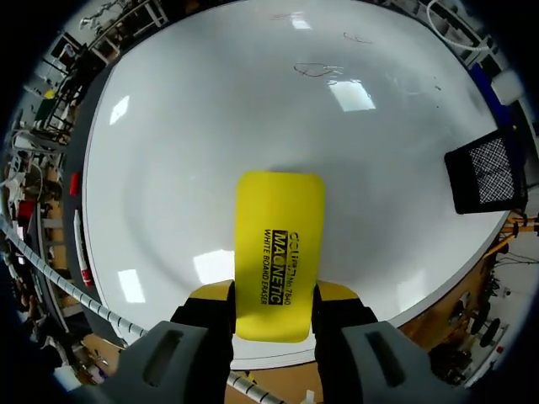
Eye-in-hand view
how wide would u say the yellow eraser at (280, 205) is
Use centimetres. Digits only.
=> 4.4
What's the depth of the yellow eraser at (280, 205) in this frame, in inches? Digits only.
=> 3.5
